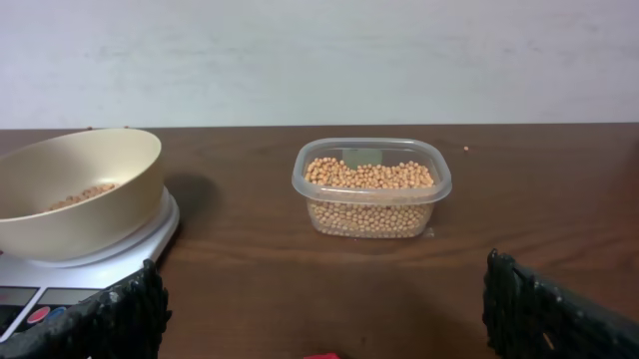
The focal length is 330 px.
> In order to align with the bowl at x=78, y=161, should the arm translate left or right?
Left.
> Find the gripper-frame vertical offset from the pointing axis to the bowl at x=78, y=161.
6.3cm down.
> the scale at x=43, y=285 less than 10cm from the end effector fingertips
No.
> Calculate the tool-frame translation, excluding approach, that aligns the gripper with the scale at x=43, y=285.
24.2cm to the left, then 13.4cm down.
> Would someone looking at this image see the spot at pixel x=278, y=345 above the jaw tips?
No.
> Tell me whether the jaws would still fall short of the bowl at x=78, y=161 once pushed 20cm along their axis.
Yes.
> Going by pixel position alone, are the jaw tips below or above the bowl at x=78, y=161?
Below.
